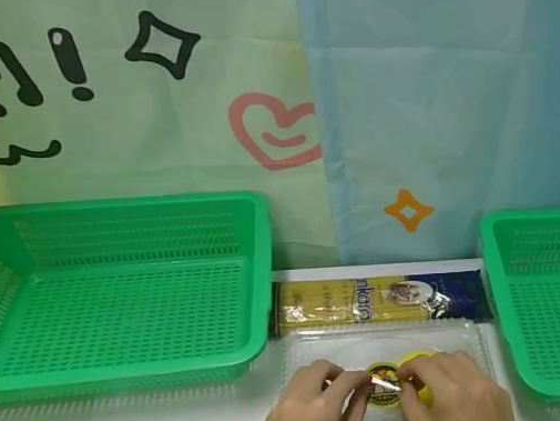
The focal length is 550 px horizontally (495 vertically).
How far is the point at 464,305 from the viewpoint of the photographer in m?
0.62

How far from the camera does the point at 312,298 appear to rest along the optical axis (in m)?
0.66

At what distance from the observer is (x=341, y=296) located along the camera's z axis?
65.9 centimetres

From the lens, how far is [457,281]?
650 mm

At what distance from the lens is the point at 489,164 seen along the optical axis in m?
0.59

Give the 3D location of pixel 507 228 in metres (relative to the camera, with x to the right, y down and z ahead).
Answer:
(0.271, 0.024, 0.621)

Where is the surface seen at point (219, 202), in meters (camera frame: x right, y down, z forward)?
(-0.070, -0.010, 0.703)

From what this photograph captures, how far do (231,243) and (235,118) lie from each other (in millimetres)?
199

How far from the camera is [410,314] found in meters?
0.63

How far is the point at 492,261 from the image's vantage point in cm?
58.0

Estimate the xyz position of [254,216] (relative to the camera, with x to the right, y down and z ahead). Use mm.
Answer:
(-29, 9, 679)

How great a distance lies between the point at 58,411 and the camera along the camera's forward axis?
62.2cm

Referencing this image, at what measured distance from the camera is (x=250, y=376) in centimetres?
61.0
